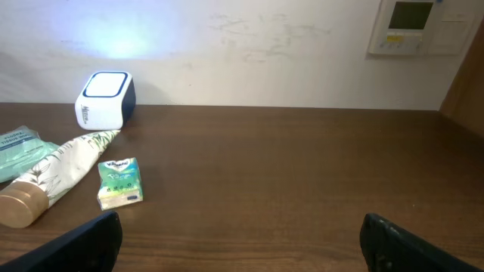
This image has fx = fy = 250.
How much space is there between your fingertips and the soft green-and-white tissue pack near (24, 149)? Reply in plain English. I estimate 0.424 m.
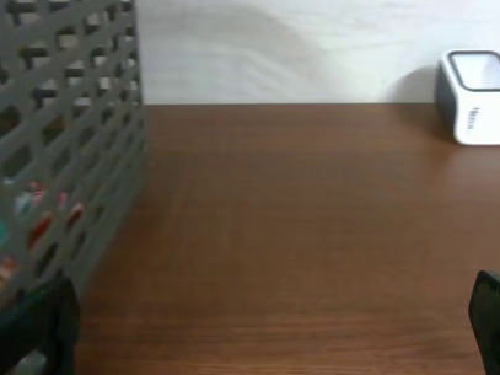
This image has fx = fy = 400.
How much space is there between your fingertips and the grey basket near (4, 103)? Reply in plain English. I estimate 0.167 m.
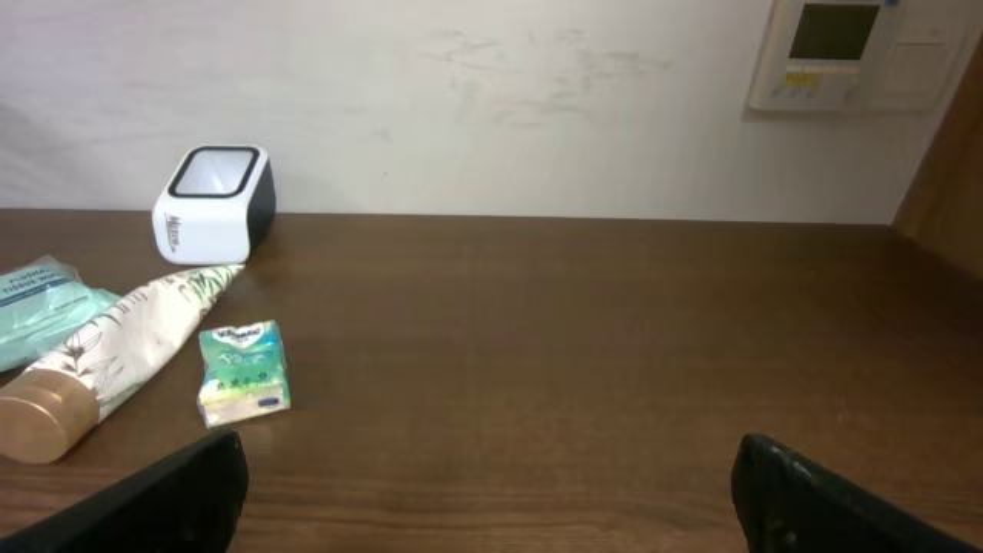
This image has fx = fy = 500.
How much space is there between your fingertips and the soft green-and-white tissue pack near (243, 392)? Reply in plain English. I estimate 0.269 m.
